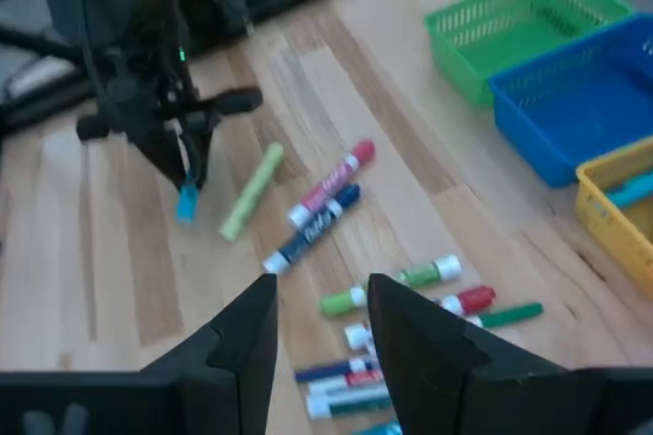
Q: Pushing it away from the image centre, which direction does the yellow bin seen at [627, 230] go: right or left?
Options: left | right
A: right
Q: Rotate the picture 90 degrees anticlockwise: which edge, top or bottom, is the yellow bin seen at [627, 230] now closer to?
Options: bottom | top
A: top
